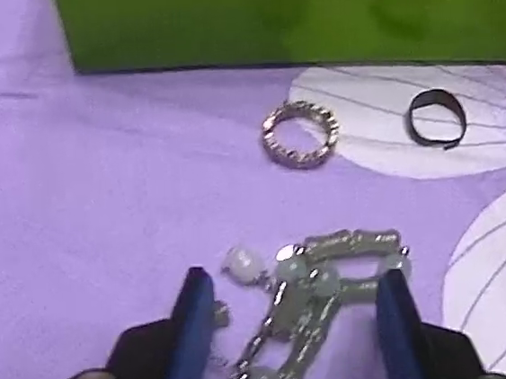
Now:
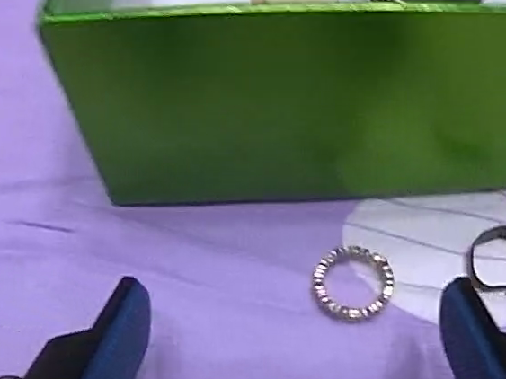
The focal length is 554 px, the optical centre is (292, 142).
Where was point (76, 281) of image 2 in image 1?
[40, 140]
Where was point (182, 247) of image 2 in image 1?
[141, 106]
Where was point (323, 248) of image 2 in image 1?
[271, 103]
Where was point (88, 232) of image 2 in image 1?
[52, 96]
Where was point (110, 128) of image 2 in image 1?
out of view
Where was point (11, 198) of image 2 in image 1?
out of view
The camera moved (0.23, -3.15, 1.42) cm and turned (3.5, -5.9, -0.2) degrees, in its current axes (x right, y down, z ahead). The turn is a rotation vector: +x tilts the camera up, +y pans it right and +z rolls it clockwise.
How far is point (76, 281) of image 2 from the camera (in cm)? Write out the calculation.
Same point in image 1: (40, 140)
Lens distortion: too large to triangulate
Depth by eye ≈ 14.8 cm
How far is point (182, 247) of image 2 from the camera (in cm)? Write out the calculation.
Same point in image 1: (141, 106)
Lens distortion: small
With the camera's turn undone = (141, 106) rotated by (-3.5, 5.9, 0.2) degrees = (201, 140)
Disparity in y = 140 - 247 = -107 px
Pixels from centre = 140 - 142 = -2 px
Depth = (focal length * move down - pixels from centre * move ahead) / disparity = (554 * (-3.15) - (-2) * 1.42) / (-107) = (-1745.1 - (-2.84)) / (-107) = -1742.26 / (-107) = 16.3 cm
